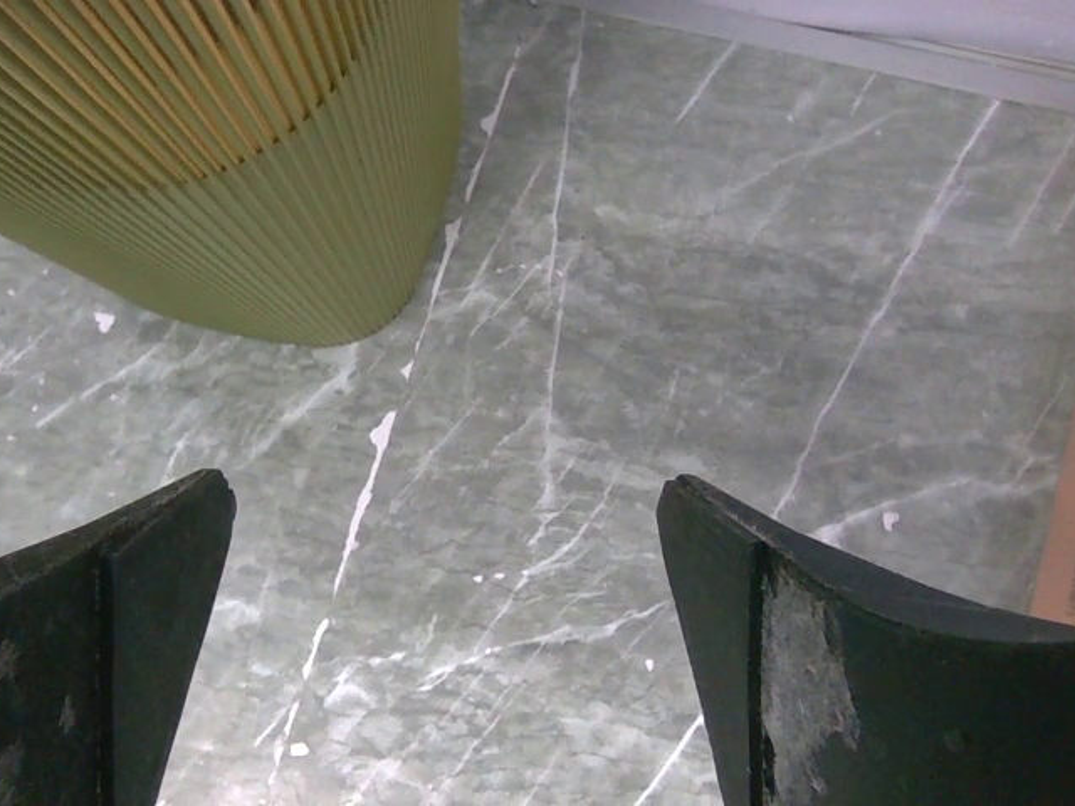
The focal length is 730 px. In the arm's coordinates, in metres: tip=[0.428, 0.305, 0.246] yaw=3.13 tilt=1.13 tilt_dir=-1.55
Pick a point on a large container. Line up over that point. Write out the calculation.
Large container: at (204, 143)
Where the gripper would land: (498, 554)
Offset right in the picture ≈ -0.067 m
Offset up in the picture ≈ 0.095 m
Picture right, in the arm's axes = (cos(yaw), sin(yaw)) = (cos(3.13), sin(3.13)) = (-1.000, 0.012)
Picture up, in the arm's axes = (-sin(yaw), cos(yaw)) = (-0.012, -1.000)
Move = offset right × picture right + offset up × picture up = -0.067 × (-1.000, 0.012) + 0.095 × (-0.012, -1.000) = (0.066, -0.096) m
New position = tip + move = (0.428, 0.305) + (0.066, -0.096) = (0.494, 0.209) m
Distance to move = √(0.066² + (-0.096)²) = 0.116 m
Already lined up (within 0.02 m)? 0.116 ≥ 0.02, so no
